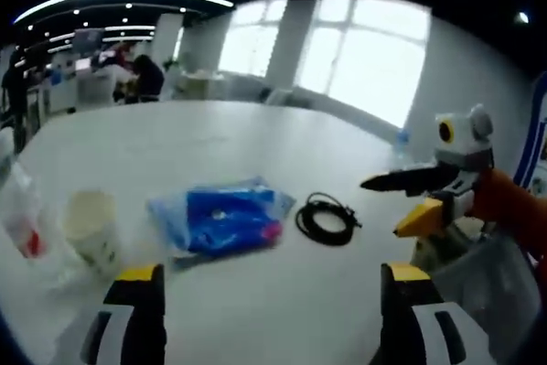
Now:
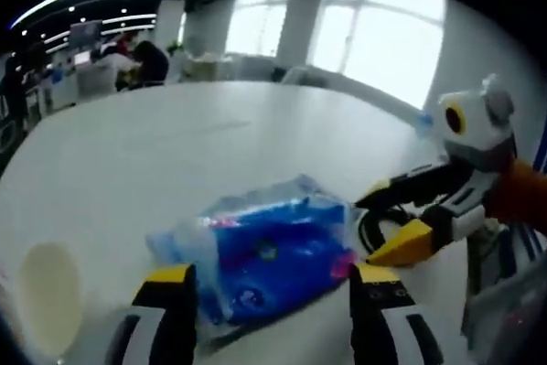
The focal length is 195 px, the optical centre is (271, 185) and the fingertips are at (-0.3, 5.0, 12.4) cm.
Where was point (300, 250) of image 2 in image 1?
[241, 216]
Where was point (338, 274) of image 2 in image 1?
[267, 236]
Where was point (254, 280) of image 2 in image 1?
[209, 228]
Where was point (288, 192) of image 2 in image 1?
[242, 184]
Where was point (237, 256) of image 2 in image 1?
[199, 215]
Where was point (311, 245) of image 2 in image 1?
[249, 214]
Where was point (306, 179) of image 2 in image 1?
[260, 179]
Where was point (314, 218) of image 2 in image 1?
[253, 197]
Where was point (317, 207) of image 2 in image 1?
[257, 191]
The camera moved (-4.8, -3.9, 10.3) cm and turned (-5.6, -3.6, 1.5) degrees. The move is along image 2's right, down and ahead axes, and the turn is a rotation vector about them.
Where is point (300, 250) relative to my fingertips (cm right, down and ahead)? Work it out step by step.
Same point in image 1: (241, 216)
Lens distortion: small
Corrected for the turn = (241, 216) rotated by (5.6, 3.6, -1.5) degrees = (254, 197)
Disparity in y = 197 - 250 = -53 px
Pixels from centre = 197 - 185 = 12 px
Depth = (focal length × move down - pixels from centre × move ahead) / disparity = (195 × (-3.9) - 12 × 10.3) / (-53) = (-760.5 - 123.6) / (-53) = -884.1 / (-53) = 16.7 cm
Right of the camera ≈ 2.6 cm
Down from the camera ≈ 5.9 cm
From the fingertips = (right, down, depth) - fingertips = (2.6, 5.9, 16.7) - (-0.3, 5.0, 12.4) = (2.9, 0.9, 4.3) cm
Would closing now pinch that exact spot? no
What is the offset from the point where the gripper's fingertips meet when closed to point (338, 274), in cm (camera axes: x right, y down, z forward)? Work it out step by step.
Same point in image 1: (267, 236)
Lens distortion: too large to triangulate
Depth by eye ≈ 15.6 cm
Right of the camera ≈ 6.2 cm
Down from the camera ≈ 8.2 cm
From the fingertips = (right, down, depth) - fingertips = (6.2, 8.2, 15.6) - (-0.3, 5.0, 12.4) = (6.5, 3.2, 3.2) cm
Would closing now pinch that exact spot? no
